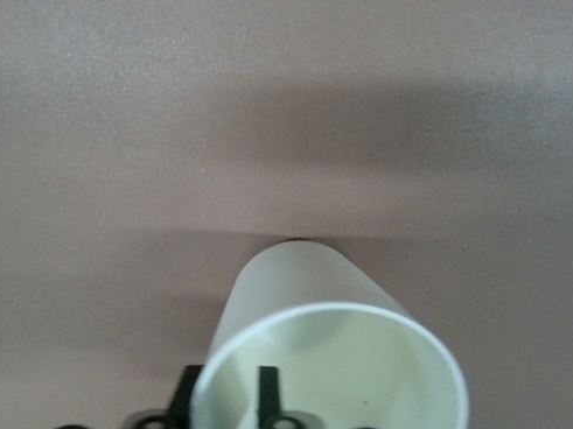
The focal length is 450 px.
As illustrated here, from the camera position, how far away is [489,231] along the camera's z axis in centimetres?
19.8

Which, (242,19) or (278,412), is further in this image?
(242,19)

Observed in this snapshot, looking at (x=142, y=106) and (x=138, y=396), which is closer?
(x=142, y=106)

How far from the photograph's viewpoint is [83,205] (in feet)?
0.621

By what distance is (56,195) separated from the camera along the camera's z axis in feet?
0.617

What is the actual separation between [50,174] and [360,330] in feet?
0.474

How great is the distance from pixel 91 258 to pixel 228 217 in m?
0.064

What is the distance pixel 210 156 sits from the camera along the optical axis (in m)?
0.186

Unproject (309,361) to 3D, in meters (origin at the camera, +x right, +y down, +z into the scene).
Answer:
(0.010, 0.063, 0.189)

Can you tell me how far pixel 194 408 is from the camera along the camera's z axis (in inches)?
4.74

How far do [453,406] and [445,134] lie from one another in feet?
0.348

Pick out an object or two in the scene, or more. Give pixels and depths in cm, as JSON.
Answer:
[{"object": "pot-side cup", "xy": [313, 302], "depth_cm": 11.4}]

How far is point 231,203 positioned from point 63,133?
7.5cm

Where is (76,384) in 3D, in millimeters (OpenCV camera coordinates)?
(-104, 84, 212)

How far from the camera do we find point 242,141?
185 mm

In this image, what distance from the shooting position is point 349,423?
0.512 feet

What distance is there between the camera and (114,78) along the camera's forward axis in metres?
0.177

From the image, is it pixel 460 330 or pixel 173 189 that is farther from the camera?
pixel 460 330
